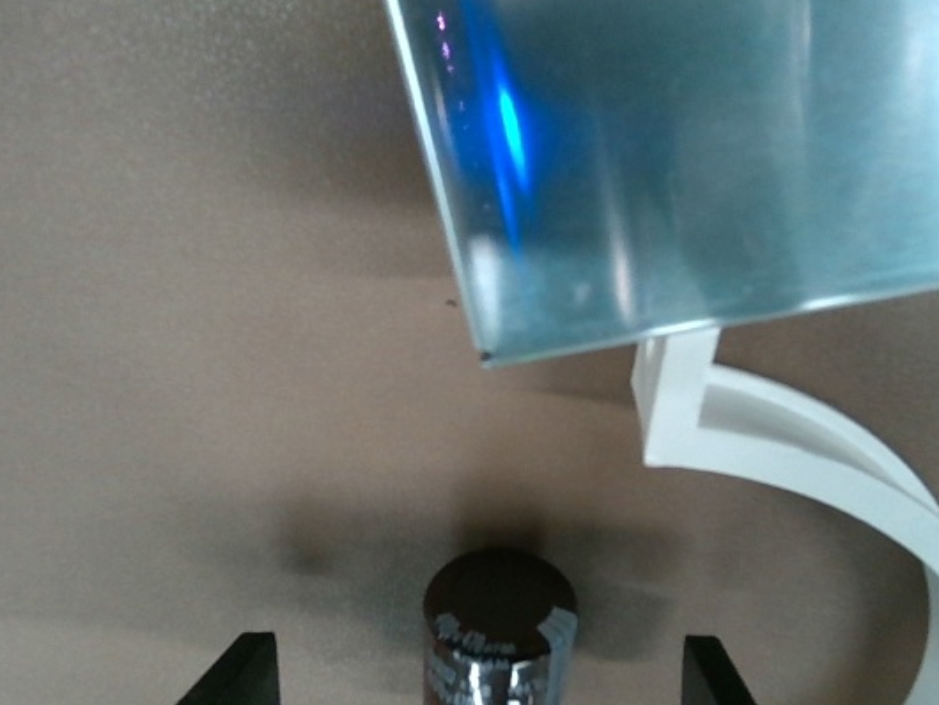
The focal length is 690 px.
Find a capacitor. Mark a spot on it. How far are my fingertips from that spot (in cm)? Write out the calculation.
Where the fingertips would meet: pixel (479, 672), depth: about 16.4 cm
Capacitor: pixel (495, 697), depth: about 12.7 cm
Ahead = object depth - fingertip depth = 12.7 - 16.4 = -3.7 cm
Right of the fingertips: about 0.5 cm
Down from the fingertips: about -1.0 cm
Straight-line distance = sqrt(ahead^2 + right^2 + down^2) = sqrt((-3.7)^2 + 0.5^2 + (-1.0)^2) = 3.9 cm
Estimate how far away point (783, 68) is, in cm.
6.6
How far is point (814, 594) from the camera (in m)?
0.15
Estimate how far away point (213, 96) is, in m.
0.10
